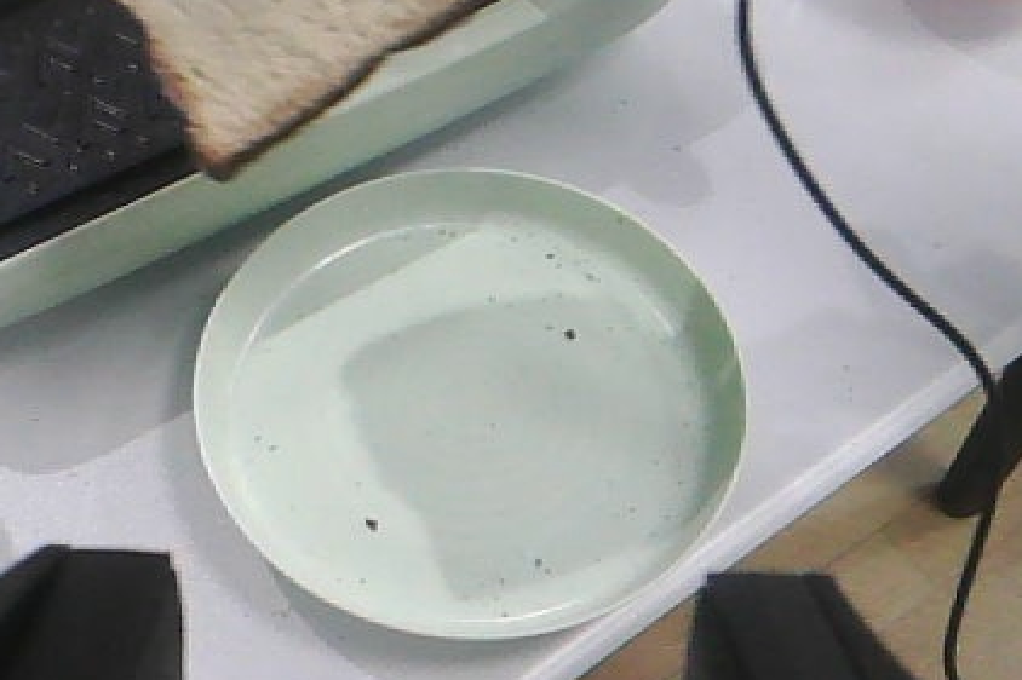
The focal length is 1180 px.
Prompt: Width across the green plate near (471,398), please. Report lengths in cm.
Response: 18.3 cm.

